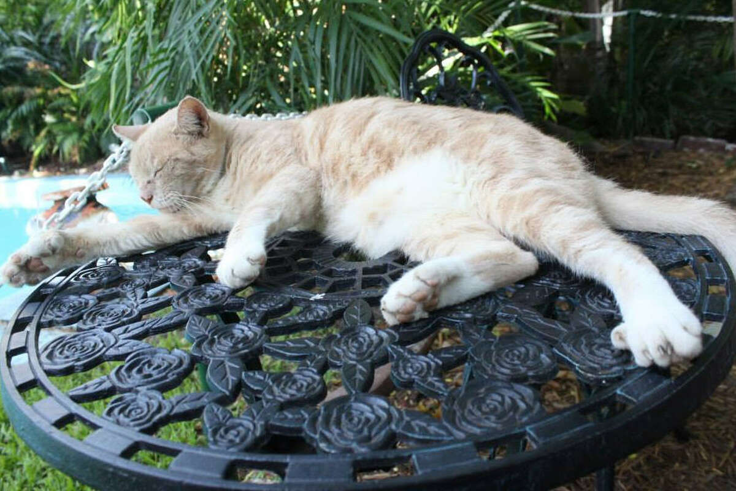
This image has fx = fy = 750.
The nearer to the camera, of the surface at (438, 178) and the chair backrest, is the surface at (438, 178).
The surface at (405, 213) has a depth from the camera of 1.2 m.
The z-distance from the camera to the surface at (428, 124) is 1.3 m.
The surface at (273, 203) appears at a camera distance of 1.2 m.
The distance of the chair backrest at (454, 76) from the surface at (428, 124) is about 0.5 m.
